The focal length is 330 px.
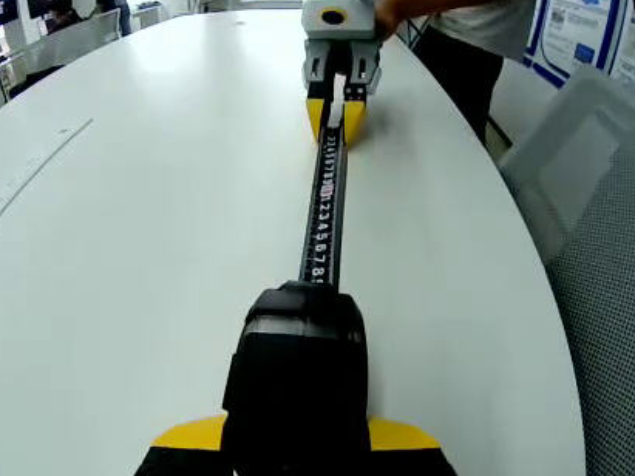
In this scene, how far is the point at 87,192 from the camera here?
272 mm

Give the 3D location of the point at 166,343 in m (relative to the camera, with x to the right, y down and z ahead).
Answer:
(-0.091, 0.062, 0.174)

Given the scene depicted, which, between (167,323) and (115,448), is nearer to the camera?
(115,448)

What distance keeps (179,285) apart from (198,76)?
1.563 ft

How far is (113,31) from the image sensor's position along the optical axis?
2.475m

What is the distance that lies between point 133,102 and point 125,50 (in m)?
0.662

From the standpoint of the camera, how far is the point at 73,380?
14.6 cm

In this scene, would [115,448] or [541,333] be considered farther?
[541,333]

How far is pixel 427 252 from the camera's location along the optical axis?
24.4cm

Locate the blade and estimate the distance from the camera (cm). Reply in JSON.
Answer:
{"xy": [323, 212], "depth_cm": 25.5}

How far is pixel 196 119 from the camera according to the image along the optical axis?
0.383 meters

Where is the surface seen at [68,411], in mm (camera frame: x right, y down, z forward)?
(-149, 98, 131)

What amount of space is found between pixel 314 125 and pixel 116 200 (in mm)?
214

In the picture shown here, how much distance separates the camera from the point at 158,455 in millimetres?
70

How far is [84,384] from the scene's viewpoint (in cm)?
14.6

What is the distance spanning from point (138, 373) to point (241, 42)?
858mm

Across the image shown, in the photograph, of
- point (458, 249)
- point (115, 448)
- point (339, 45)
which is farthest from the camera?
point (339, 45)

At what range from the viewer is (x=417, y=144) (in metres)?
0.370

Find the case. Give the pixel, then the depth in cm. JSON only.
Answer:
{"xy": [295, 387], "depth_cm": 8.8}

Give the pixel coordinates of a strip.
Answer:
(19, 183)
